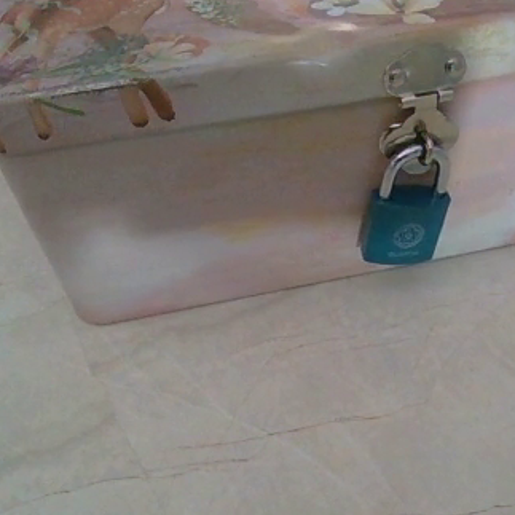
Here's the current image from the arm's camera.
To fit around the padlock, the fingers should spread 24 millimeters.
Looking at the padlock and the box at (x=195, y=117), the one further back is the padlock.
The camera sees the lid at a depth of 167 millimeters.
